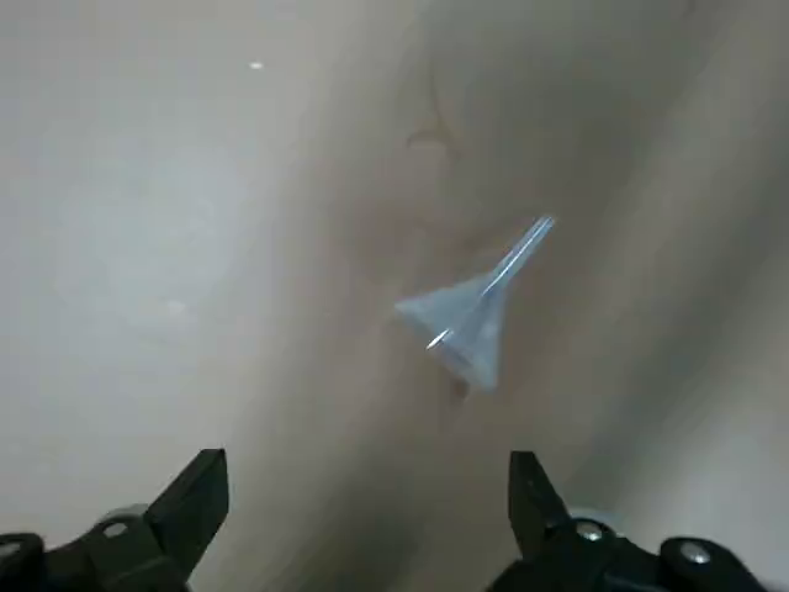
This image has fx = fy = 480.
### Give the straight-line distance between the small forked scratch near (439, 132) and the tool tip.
around 25.6cm

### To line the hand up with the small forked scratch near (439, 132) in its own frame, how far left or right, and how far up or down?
right: 3.5cm and up: 14.8cm

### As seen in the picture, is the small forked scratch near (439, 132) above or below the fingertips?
above

